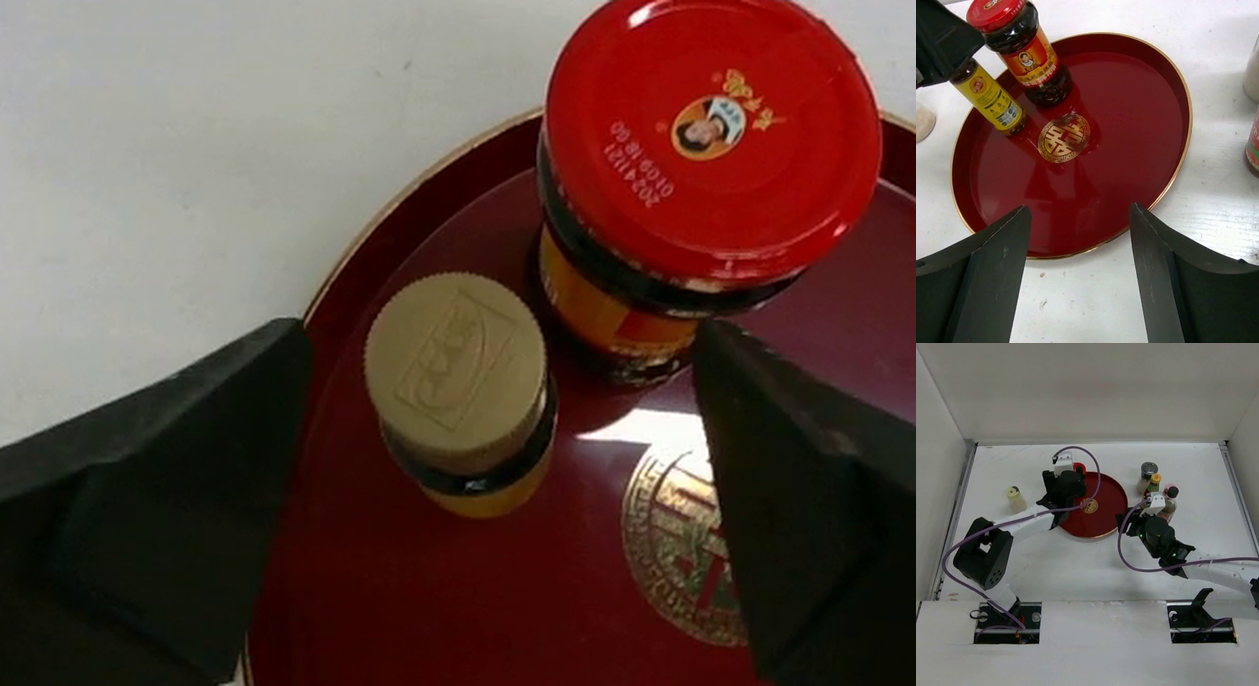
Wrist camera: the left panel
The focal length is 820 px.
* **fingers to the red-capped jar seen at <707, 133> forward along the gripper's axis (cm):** 3
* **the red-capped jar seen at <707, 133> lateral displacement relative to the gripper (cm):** 4 right
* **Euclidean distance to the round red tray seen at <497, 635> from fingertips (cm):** 14
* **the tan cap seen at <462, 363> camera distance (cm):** 12
